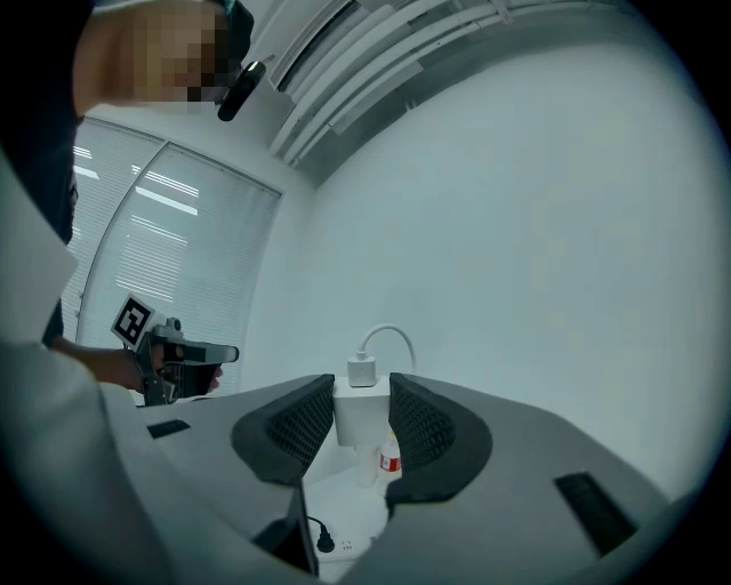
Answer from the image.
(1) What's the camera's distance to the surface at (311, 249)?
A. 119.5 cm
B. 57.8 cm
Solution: A. 119.5 cm
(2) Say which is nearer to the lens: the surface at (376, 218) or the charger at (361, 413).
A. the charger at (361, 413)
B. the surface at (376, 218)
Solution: A. the charger at (361, 413)
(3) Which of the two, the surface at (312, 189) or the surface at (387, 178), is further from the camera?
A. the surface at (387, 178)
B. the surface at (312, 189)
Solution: B. the surface at (312, 189)
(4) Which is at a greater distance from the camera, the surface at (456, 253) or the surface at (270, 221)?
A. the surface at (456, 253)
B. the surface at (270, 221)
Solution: B. the surface at (270, 221)
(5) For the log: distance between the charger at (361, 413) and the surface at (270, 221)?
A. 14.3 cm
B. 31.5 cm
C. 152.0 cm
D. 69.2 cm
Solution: C. 152.0 cm
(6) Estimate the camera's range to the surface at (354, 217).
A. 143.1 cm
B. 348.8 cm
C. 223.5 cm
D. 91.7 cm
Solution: D. 91.7 cm
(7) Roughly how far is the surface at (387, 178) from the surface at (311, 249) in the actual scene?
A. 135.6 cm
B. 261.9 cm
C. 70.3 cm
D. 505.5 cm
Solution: C. 70.3 cm
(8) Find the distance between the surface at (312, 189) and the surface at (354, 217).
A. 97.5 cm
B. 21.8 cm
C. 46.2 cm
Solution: A. 97.5 cm
